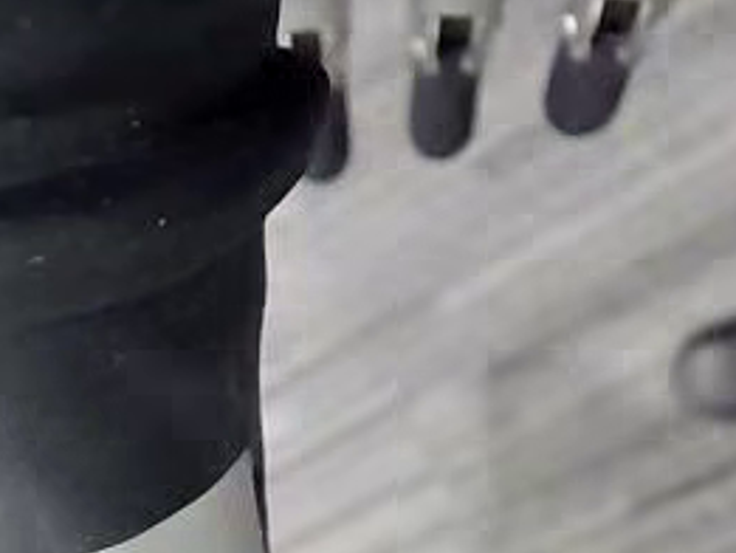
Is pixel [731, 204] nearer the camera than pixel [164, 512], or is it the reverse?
Pixel [164, 512] is nearer the lens.
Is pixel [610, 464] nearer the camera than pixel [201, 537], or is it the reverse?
Pixel [201, 537] is nearer the lens.
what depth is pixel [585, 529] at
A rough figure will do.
It's 22 inches away.
